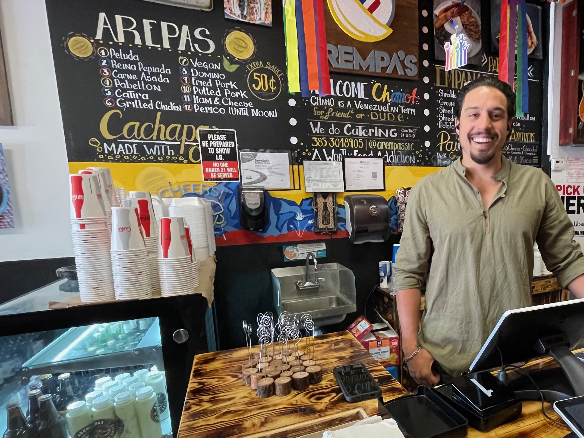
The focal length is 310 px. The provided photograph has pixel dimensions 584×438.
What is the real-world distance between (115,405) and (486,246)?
1582 millimetres

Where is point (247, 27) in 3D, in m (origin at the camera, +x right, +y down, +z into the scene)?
(-0.32, -1.42, 2.32)

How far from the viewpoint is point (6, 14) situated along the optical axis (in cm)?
202

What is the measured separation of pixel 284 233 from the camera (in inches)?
97.8

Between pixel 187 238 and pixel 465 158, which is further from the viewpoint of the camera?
pixel 465 158

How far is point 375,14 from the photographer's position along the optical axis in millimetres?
2445

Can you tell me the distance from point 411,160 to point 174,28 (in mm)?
2082

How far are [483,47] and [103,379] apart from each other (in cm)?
364

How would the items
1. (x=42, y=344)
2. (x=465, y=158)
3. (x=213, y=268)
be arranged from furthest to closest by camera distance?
(x=213, y=268), (x=465, y=158), (x=42, y=344)

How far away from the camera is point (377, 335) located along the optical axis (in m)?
2.31

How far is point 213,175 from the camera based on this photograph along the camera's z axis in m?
2.35

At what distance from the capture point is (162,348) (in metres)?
1.02

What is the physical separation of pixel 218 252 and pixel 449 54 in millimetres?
1984

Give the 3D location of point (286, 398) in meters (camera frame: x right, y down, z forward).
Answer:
(-0.01, 0.58, 1.00)

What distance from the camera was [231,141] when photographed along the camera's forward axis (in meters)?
2.36

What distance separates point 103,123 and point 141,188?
0.48 metres

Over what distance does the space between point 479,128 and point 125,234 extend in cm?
145

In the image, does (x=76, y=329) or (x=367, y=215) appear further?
(x=367, y=215)

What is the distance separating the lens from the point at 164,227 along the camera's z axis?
44.5 inches

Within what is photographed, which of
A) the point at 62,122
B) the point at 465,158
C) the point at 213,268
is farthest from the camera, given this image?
the point at 62,122

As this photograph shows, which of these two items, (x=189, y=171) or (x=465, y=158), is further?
(x=189, y=171)

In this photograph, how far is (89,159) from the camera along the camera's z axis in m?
2.17

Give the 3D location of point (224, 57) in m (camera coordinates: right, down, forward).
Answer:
(-0.48, -1.18, 2.31)
